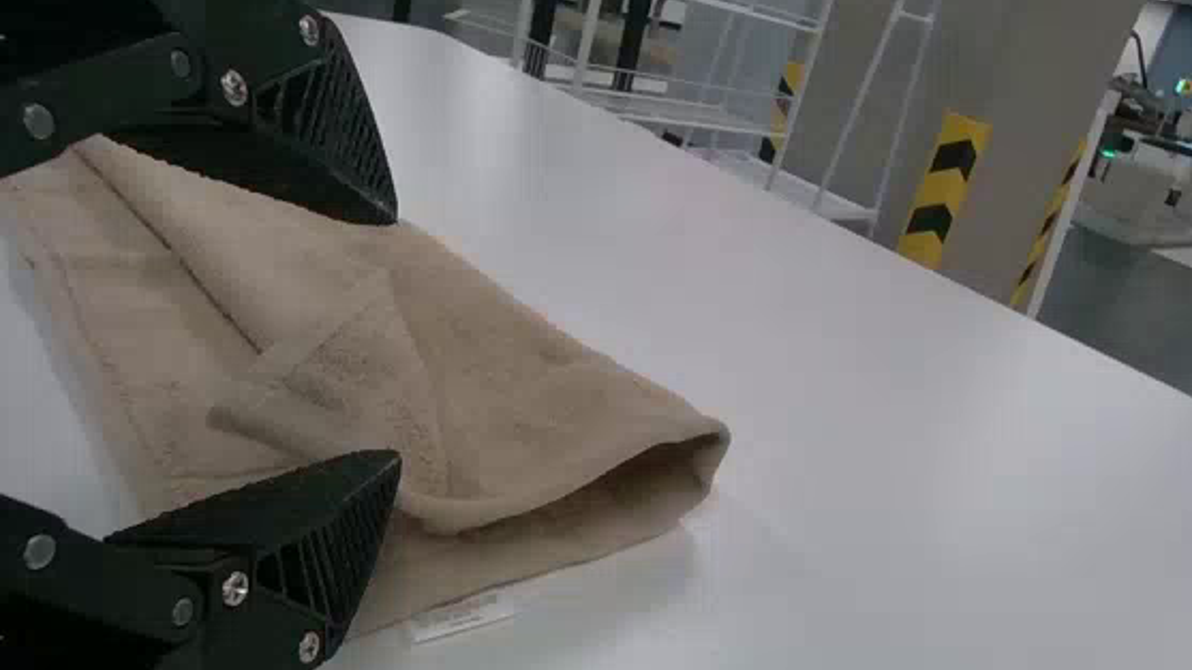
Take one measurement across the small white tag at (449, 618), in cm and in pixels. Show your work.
Real size ≈ 2.8 cm
Edges: (409, 630), (512, 601)
Size in the image = √((512 − 409)² + (630 − 601)²) = 107 px
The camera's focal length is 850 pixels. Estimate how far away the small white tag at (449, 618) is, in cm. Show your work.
Depth = focal length × real size / size in the image = 850 × 2.8 / 107 = 22.2 cm
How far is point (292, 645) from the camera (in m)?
0.134
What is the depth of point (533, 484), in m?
0.251
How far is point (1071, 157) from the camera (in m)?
2.793
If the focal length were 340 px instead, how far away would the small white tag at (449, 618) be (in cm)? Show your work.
Depth = focal length × real size / size in the image = 340 × 2.8 / 107 = 8.9 cm
